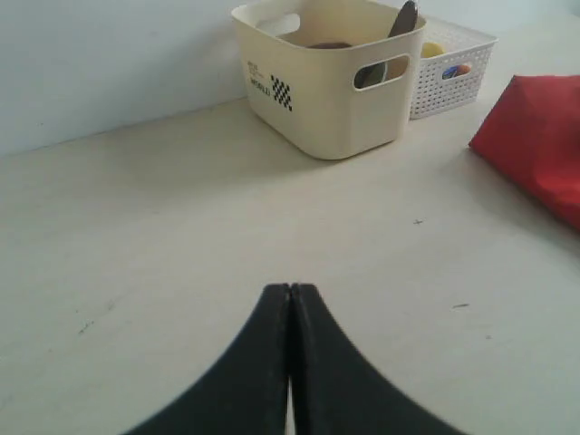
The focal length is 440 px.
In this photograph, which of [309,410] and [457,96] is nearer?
[309,410]

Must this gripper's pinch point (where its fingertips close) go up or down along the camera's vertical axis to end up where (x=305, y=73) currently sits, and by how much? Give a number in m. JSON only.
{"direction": "up", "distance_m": 0.167}

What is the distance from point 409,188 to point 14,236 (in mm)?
427

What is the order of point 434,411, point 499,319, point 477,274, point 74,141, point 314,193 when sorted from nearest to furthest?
point 434,411 < point 499,319 < point 477,274 < point 314,193 < point 74,141

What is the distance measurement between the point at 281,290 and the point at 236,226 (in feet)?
1.176

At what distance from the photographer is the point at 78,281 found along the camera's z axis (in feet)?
1.358

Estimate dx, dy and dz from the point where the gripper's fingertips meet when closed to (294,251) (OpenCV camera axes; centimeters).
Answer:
(0.4, 2.0, 30.9)

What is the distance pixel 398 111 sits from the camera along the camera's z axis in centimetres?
55.0

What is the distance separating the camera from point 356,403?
0.066 m

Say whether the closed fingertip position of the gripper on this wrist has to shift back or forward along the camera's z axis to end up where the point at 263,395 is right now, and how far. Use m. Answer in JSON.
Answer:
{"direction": "back", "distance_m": 0.052}

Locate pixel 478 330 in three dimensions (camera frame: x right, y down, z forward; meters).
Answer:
(0.146, 0.102, 0.347)

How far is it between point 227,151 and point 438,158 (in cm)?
26.7

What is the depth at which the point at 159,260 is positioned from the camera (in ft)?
1.406

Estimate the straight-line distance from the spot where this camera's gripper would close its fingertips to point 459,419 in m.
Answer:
0.233

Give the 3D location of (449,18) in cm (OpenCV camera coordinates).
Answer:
(29.8, -33.3, 83.8)

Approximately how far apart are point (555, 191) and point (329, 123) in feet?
0.787

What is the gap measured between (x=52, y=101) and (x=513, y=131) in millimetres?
571

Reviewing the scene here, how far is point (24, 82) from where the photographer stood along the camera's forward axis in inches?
22.55

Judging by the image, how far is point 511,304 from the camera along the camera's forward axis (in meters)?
0.365

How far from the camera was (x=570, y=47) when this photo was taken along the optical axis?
81.9 cm

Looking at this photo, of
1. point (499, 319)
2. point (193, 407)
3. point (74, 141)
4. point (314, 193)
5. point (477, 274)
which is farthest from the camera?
point (74, 141)

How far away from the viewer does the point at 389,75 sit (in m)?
0.525

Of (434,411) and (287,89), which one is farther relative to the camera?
(287,89)

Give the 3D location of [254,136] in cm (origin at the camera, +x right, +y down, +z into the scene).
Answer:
(-4.8, -8.5, 61.9)

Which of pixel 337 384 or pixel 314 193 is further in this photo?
pixel 314 193

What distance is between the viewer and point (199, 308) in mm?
379

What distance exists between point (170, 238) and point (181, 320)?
10.8cm
